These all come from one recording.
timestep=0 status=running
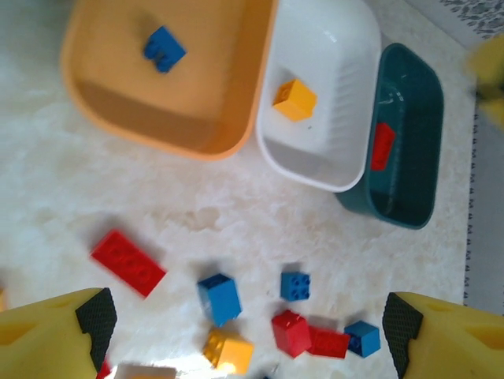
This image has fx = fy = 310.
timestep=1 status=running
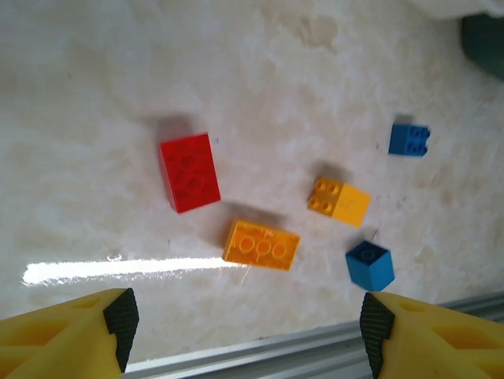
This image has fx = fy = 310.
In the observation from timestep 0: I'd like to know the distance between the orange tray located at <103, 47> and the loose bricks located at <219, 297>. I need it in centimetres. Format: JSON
{"result_cm": 26.5}
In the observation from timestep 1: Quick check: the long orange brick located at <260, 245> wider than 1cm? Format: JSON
{"result": true}
